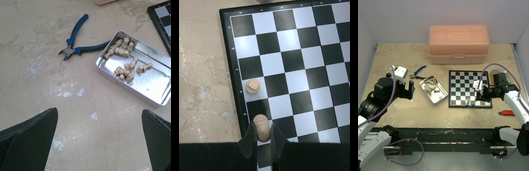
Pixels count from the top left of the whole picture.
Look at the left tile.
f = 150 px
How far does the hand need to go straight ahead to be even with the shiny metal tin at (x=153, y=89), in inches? 7 inches.
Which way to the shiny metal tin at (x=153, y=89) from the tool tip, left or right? Right.
